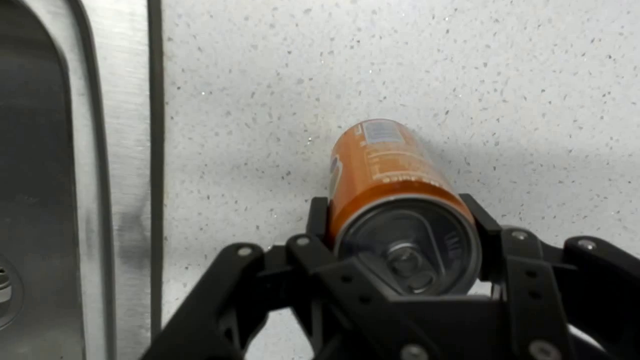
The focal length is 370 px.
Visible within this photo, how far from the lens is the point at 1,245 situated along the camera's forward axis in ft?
1.171

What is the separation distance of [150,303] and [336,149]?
6.29 inches

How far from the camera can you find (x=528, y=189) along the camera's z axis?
24.9cm

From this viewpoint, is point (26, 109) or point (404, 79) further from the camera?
point (26, 109)

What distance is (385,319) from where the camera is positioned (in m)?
0.080

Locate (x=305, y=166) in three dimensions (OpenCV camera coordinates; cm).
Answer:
(-1.0, -0.9, 22.6)

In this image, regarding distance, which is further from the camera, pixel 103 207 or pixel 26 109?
pixel 26 109

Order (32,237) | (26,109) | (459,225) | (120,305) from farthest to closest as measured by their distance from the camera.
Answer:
(32,237) → (26,109) → (120,305) → (459,225)

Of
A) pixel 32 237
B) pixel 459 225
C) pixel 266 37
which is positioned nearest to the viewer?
pixel 459 225

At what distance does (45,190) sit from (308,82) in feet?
0.947

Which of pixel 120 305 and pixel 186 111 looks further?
pixel 120 305

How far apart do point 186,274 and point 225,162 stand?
0.082m

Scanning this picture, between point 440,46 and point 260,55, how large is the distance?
0.103m

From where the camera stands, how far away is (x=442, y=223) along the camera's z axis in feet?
0.437

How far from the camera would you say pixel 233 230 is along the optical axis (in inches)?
9.24

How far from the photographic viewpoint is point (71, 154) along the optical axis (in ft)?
0.687

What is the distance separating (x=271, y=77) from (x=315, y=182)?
6.9 cm

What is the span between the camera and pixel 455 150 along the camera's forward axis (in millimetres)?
234

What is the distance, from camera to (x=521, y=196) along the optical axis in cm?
25.0

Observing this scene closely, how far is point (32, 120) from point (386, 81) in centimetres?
30.7

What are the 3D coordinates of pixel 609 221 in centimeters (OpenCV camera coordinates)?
(20.7, 2.9, 26.5)

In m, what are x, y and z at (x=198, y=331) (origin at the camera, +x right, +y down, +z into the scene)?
(-0.029, 0.035, 0.085)

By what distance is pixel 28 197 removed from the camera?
34.2cm
